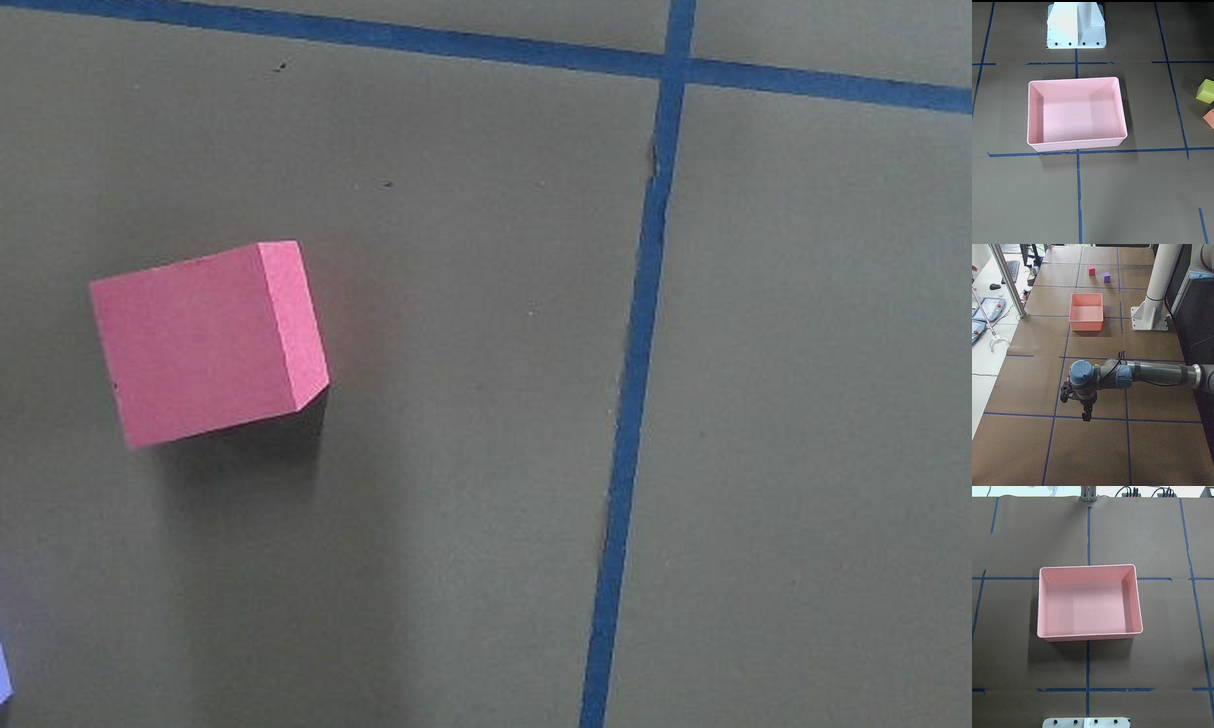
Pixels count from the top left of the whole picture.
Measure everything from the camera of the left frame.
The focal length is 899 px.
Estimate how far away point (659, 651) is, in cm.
37.0
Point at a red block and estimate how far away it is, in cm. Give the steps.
Position in the image: (208, 344)
Opposite edges: (192, 261), (231, 426)
Size in the image = sqrt((231 - 192)^2 + (426 - 261)^2) = 170 px
Actual size: about 5.8 cm
Distance = focal length * actual size / size in the image = 899 * 5.8 / 170 = 30.7 cm
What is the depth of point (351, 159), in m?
0.367
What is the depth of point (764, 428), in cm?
36.6
